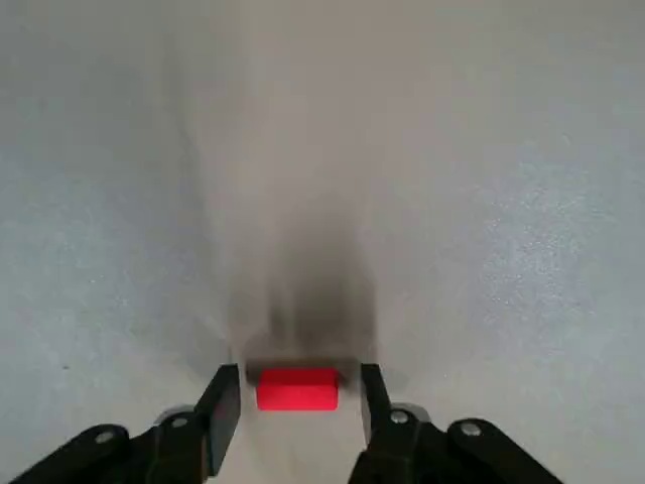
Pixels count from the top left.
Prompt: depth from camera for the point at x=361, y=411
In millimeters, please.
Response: 157 mm

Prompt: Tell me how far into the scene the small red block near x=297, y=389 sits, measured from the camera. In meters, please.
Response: 0.151 m

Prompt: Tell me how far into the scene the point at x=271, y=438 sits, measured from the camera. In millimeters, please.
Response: 168 mm

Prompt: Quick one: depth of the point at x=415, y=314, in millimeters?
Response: 152 mm

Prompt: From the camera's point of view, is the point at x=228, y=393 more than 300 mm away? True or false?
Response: false

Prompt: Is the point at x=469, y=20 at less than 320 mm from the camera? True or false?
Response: true

